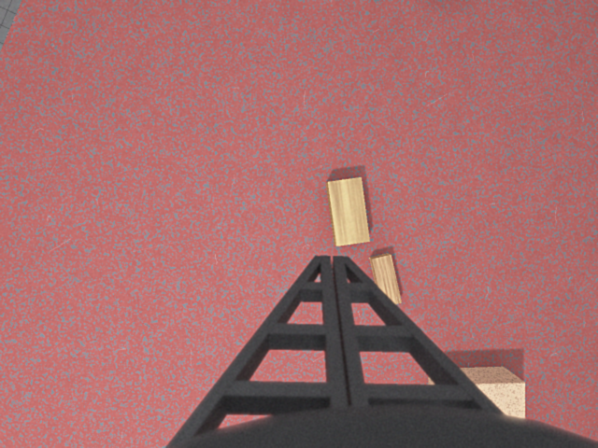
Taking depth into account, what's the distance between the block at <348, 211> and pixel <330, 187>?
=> 2.9cm
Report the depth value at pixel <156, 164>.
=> 35.4cm
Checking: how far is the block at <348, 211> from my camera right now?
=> 34.4cm
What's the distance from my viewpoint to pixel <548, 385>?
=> 37.7cm
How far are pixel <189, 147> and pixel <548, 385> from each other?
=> 44.6cm
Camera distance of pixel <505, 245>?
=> 37.0cm
